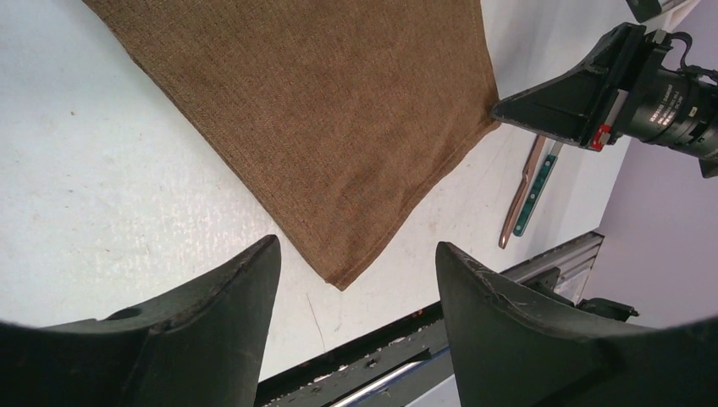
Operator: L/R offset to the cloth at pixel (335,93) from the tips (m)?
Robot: 0.015 m to the left
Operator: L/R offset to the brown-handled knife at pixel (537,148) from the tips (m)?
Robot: 0.222 m to the right
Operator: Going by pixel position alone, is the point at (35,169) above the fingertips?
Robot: yes
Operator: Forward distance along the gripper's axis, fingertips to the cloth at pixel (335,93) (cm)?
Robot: about 12.9 cm
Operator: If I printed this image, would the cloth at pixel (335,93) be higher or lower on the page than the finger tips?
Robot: higher
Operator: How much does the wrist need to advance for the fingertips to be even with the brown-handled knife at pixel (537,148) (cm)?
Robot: about 25.9 cm
